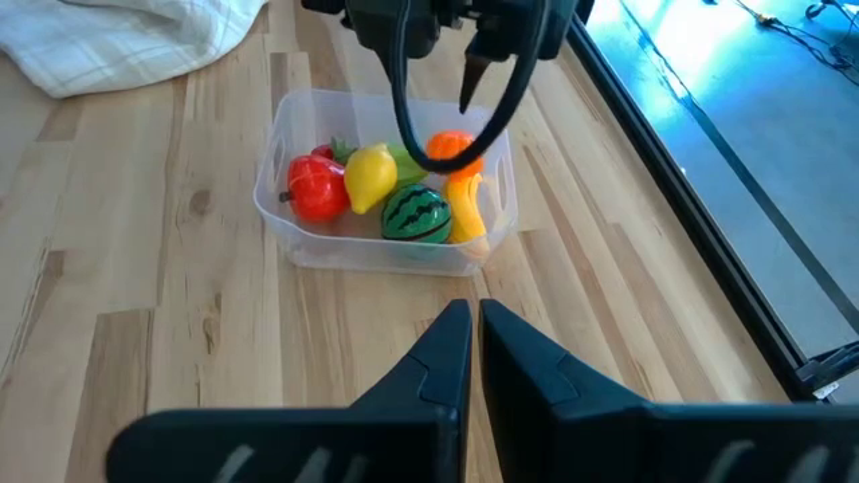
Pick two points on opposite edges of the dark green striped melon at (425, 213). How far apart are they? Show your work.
Actual size: about 5.6 cm
Opposite edges: (383, 210), (450, 215)
Size in pixels = sqrt((450 - 383)^2 + (215 - 210)^2) = 67 px
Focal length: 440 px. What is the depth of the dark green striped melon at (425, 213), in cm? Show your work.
Distance = focal length * actual size / size in pixels = 440 * 5.6 / 67 = 36.8 cm
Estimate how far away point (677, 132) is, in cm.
228.2
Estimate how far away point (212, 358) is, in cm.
32.2
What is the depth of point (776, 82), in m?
2.69
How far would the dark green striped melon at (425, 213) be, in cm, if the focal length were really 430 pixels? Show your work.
Distance = focal length * actual size / size in pixels = 430 * 5.6 / 67 = 35.9 cm
